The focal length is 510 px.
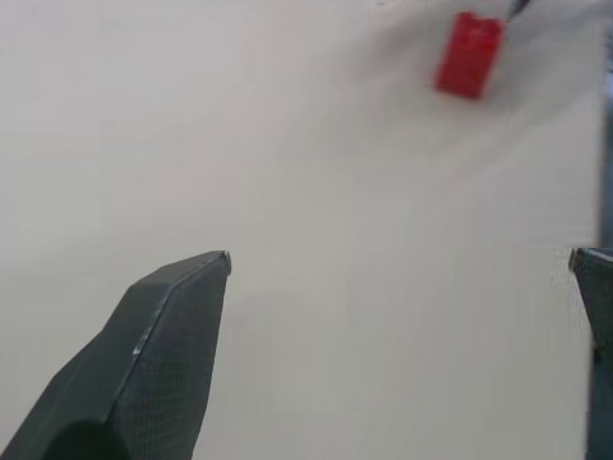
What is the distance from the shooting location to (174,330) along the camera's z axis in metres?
0.074

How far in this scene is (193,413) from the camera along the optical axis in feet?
0.264

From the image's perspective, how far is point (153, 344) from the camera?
0.221 ft

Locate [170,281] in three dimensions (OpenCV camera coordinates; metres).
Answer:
(-0.020, 0.008, 0.077)

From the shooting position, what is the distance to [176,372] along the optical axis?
74 mm

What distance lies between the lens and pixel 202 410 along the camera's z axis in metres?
0.085

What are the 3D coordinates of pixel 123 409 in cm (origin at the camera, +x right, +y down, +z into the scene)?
(-2.1, 2.1, 6.0)

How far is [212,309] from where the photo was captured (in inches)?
3.64

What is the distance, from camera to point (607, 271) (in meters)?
0.086

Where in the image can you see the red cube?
[470, 53]

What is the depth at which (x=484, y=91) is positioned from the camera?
0.288 m
